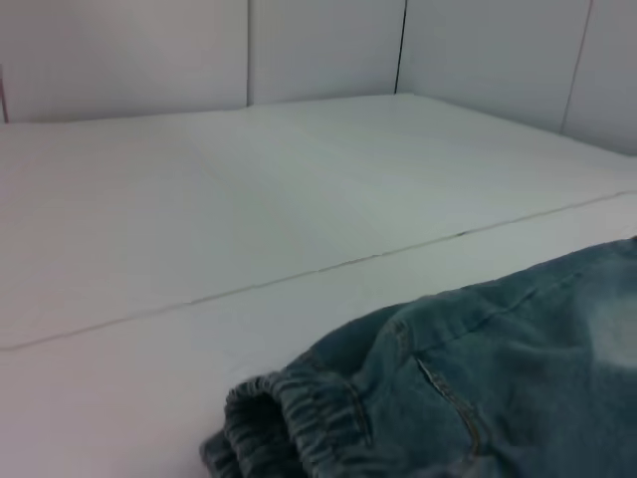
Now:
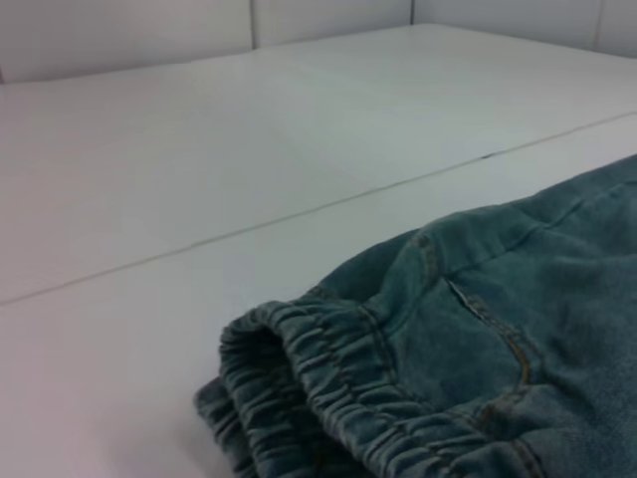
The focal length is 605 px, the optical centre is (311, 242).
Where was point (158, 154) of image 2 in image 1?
[162, 207]
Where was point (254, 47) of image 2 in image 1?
[248, 103]
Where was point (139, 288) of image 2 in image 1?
[149, 339]
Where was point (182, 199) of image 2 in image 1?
[185, 255]
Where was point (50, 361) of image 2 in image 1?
[72, 403]
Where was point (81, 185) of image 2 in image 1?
[91, 233]
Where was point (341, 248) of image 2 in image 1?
[327, 314]
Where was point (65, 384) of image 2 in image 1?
[86, 425]
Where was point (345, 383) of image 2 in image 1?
[330, 446]
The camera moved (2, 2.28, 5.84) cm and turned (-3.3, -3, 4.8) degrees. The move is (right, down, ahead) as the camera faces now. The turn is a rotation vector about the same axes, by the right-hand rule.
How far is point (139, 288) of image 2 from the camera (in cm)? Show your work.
In image 1: (149, 339)
Lens distortion: small
With the camera's turn undone = (149, 339) rotated by (3.3, 3, -4.8) degrees = (191, 314)
Parallax in x = 191 - 139 = 52 px
Pixels from centre = 191 - 311 = -120 px
Depth = (focal length · move right - pixels from centre · move ahead) / parallax = (605 · 2 - (-120) · 5.84) / 52 = (1210 - (-700.8)) / 52 = 1910.8 / 52 = 36.7 cm
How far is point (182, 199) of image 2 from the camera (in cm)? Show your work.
In image 1: (185, 255)
Lens distortion: small
With the camera's turn undone = (185, 255) rotated by (3.3, 3, -4.8) degrees = (218, 229)
Parallax in x = 218 - 182 = 36 px
Pixels from centre = 218 - 311 = -93 px
Depth = (focal length · move right - pixels from centre · move ahead) / parallax = (605 · 2 - (-93) · 5.84) / 36 = (1210 - (-543.12)) / 36 = 1753.12 / 36 = 48.7 cm
